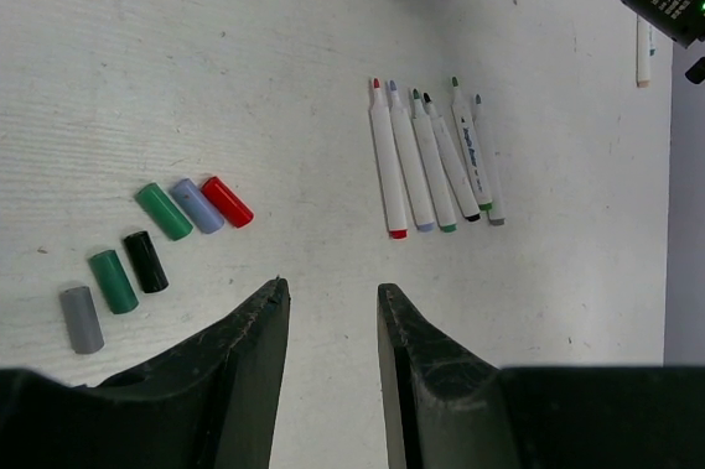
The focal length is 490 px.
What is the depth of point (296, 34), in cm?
29.8
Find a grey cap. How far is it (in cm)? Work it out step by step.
Location: (78, 308)
Opposite edges: (73, 289), (90, 353)
Apparent span = √((90 - 73)² + (353 - 289)²) = 66 px
Real span ≈ 3.2 cm
Depth = focal length · real span / apparent span = 490 · 3.2 / 66 = 23.8 cm
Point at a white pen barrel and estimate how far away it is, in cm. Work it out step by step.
Location: (403, 129)
Opposite edges: (397, 105), (427, 230)
Apparent span = √((427 - 397)² + (230 - 105)²) = 129 px
Real span ≈ 9.4 cm
Depth = focal length · real span / apparent span = 490 · 9.4 / 129 = 35.7 cm
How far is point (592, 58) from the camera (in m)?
0.532
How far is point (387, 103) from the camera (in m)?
0.344
